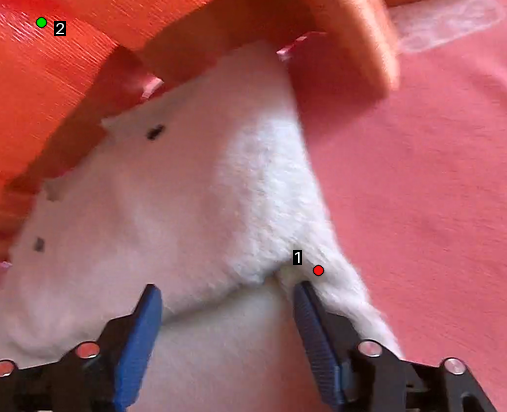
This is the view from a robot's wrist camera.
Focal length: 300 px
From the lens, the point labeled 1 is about 0.107 m away.
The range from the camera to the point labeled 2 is 0.192 m.
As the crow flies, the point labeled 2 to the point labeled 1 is 0.309 m.
